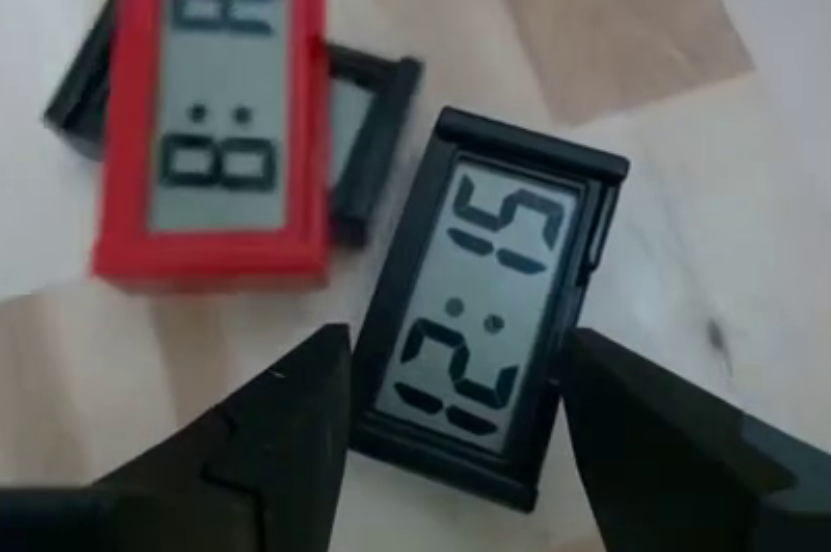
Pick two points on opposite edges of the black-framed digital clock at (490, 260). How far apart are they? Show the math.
Real span ≈ 6.1 cm
Edge pixels: (431, 478), (526, 132)
Span in pixels = sqrt((526 - 431)^2 + (478 - 132)^2) = 359 px
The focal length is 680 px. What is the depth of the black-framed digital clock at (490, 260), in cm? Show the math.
Distance from the camera = focal length * real span / span in pixels = 680 * 6.1 / 359 = 11.6 cm
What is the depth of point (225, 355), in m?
0.124
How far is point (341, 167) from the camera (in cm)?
12.2
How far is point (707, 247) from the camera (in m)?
0.130
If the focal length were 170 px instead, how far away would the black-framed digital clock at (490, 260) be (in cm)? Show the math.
Distance from the camera = focal length * real span / span in pixels = 170 * 6.1 / 359 = 2.9 cm
